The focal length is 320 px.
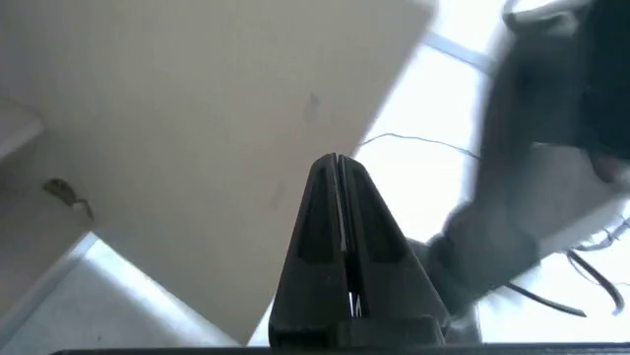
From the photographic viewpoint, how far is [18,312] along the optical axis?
0.560 meters

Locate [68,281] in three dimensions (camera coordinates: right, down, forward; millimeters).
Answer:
(-519, 210, 673)

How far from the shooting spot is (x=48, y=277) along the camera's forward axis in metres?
0.611

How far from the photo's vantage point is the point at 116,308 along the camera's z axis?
683 millimetres

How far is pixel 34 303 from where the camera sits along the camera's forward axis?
60.3cm

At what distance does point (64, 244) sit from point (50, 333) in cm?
17.4

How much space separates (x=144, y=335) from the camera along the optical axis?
0.668 meters

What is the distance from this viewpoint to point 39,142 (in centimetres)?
49.4

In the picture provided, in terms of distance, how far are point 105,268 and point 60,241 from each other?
0.458 ft

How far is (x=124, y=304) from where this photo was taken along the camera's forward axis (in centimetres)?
69.2

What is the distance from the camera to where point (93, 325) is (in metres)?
0.648

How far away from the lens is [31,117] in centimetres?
43.7

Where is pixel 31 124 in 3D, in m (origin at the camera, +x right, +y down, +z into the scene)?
(-0.388, -0.079, 0.437)

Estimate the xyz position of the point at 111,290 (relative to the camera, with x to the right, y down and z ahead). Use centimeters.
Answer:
(-44.3, 23.7, 70.0)
